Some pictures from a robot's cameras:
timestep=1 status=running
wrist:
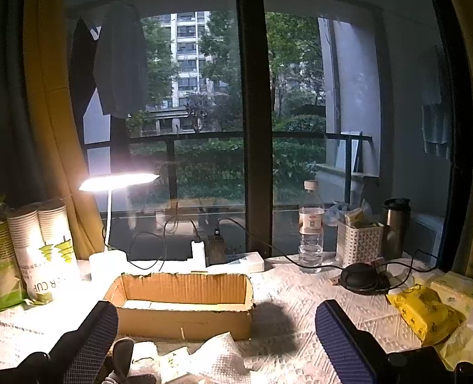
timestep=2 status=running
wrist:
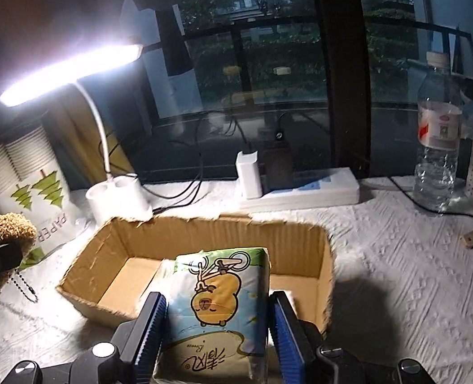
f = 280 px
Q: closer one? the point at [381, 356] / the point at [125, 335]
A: The point at [125, 335]
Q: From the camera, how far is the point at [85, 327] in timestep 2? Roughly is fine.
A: 26 centimeters
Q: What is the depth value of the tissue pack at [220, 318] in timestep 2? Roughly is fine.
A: 10 centimeters
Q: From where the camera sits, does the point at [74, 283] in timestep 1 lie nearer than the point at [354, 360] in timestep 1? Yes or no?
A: No
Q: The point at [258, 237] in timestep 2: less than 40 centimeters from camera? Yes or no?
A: Yes
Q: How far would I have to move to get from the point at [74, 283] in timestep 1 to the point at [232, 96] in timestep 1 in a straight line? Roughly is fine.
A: 69 centimeters
